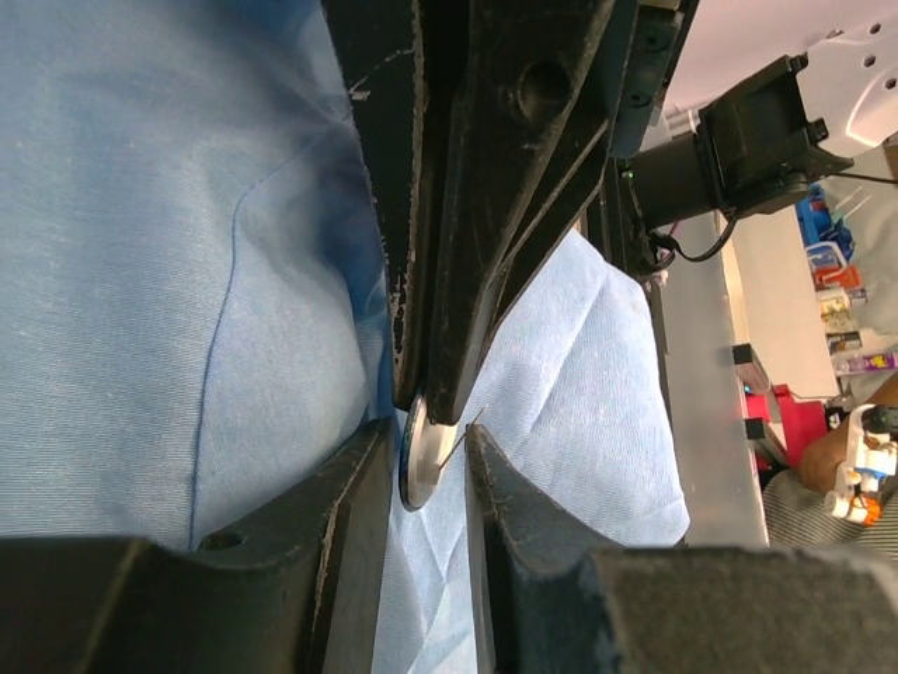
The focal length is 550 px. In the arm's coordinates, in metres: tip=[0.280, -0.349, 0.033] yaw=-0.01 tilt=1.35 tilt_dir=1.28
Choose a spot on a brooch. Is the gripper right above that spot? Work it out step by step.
Brooch: pixel (417, 471)
Spot straight below the gripper: (427, 431)
Gap right in the image ≈ -0.009 m
Gap up in the image ≈ -0.012 m
Image right, in the arm's axes = (cos(yaw), sin(yaw)) = (cos(-0.01), sin(-0.01)) = (1.000, -0.010)
Image up, in the arm's axes = (-sin(yaw), cos(yaw)) = (0.010, 1.000)
Move = gap right × image right + gap up × image up = -0.009 × (1.000, -0.010) + (-0.012) × (0.010, 1.000) = (-0.009, -0.012) m
Goal = tip + move = (0.280, -0.349) + (-0.009, -0.012) = (0.271, -0.361) m
Distance to move = √((-0.009)² + (-0.012)²) = 0.015 m
Lined up (within 0.02 m)? 0.015 < 0.02, so yes
